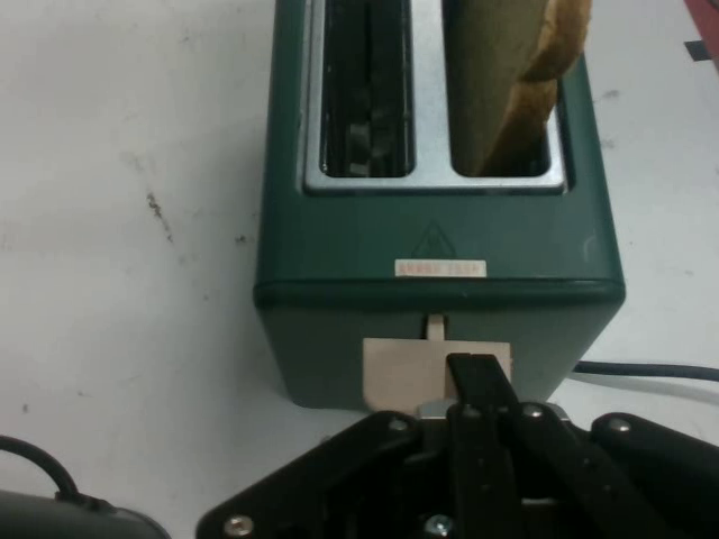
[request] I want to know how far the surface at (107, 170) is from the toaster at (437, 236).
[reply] Around 29.0 cm
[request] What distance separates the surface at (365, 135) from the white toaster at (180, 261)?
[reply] I don't see a white toaster.
